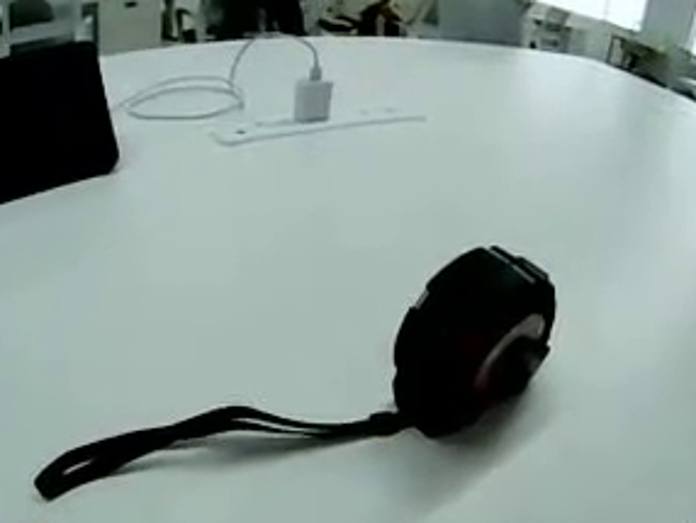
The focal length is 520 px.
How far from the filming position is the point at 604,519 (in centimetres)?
21.0

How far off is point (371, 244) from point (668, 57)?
17.234 feet

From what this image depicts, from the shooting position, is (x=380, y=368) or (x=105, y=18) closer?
(x=380, y=368)

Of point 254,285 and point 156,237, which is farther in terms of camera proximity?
point 156,237

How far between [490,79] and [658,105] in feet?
2.01

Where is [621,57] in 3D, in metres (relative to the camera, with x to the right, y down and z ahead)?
(2.810, -2.193, 4.579)

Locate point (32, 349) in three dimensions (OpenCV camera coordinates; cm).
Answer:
(-19.2, 5.0, 27.0)

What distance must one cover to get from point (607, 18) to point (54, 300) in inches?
258.12

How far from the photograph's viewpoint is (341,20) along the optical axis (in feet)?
11.94

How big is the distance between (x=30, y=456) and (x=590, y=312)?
14.72 inches

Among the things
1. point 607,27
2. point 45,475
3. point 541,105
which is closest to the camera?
point 45,475

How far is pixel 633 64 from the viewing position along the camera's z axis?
14.591ft

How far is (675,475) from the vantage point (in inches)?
9.07

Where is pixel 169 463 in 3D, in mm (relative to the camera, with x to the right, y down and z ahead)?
(-86, 94, 223)

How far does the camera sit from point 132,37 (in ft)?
9.59

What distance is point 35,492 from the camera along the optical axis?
0.20 metres

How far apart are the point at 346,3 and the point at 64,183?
373.5 cm

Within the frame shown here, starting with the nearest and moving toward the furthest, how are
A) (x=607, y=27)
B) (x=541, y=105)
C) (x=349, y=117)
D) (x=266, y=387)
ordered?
(x=266, y=387)
(x=349, y=117)
(x=541, y=105)
(x=607, y=27)

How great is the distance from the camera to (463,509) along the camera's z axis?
21.5 centimetres

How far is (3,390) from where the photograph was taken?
24.0 cm

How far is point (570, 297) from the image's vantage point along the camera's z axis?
0.37 meters

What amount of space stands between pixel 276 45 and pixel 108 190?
765 mm

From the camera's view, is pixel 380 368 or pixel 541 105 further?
pixel 541 105
